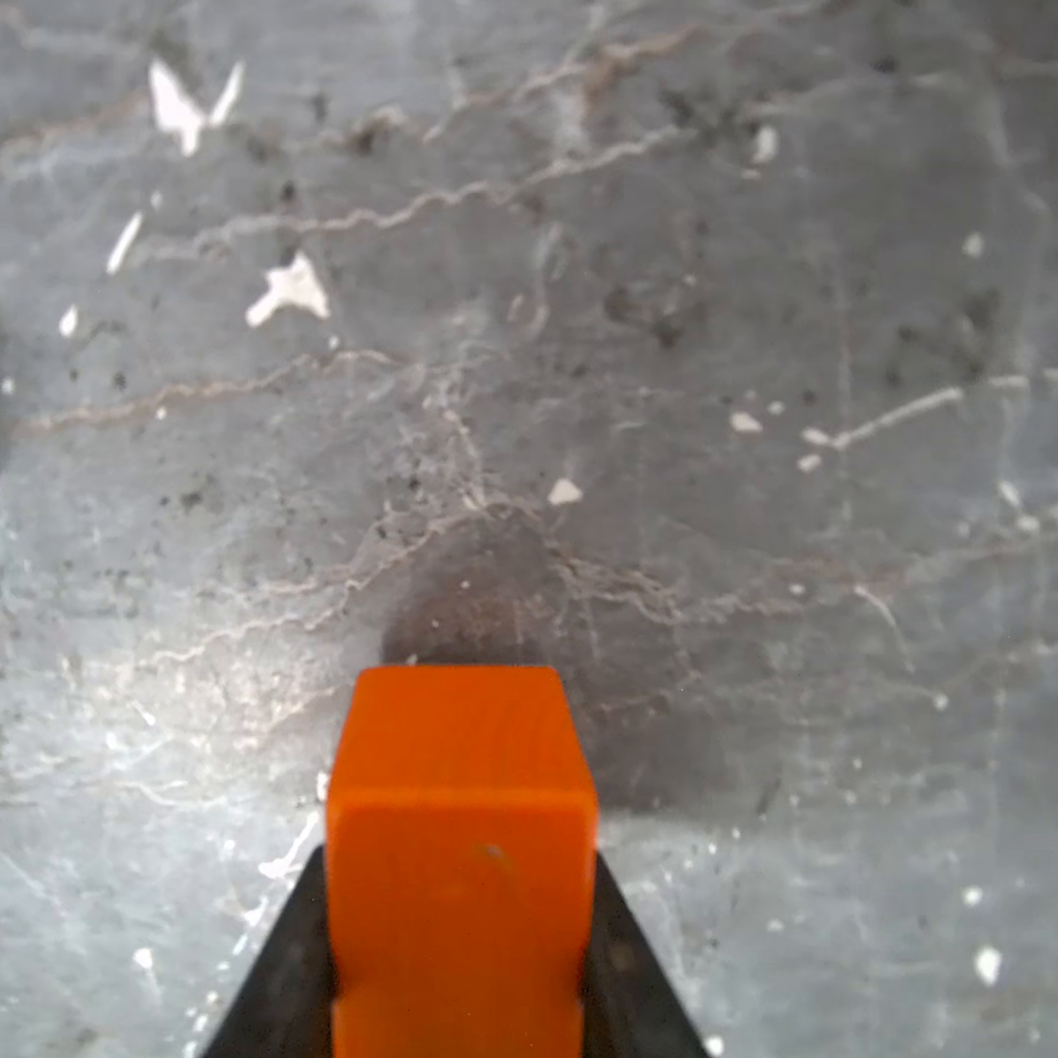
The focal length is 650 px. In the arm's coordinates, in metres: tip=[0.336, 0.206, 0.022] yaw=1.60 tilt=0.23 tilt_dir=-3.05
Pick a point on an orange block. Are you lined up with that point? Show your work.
Orange block: at (459, 853)
Spot straight below the gripper: (476, 877)
Offset right in the image ≈ -0.001 m
Offset up in the image ≈ 0.019 m
Image right, in the arm's axes = (cos(yaw), sin(yaw)) = (cos(1.60), sin(1.60)) = (-0.029, 1.000)
Image up, in the arm's axes = (-sin(yaw), cos(yaw)) = (-1.000, -0.029)
Move = offset right * image right + offset up * image up = -0.001 * (-0.029, 1.000) + 0.019 * (-1.000, -0.029) = (-0.019, -0.002) m
Target = tip + move = (0.336, 0.206) + (-0.019, -0.002) = (0.317, 0.204) m
Distance to move = sqrt((-0.019)^2 + (-0.002)^2) = 0.019 m
Lined up (within 0.02 m)? 0.019 < 0.02, so yes
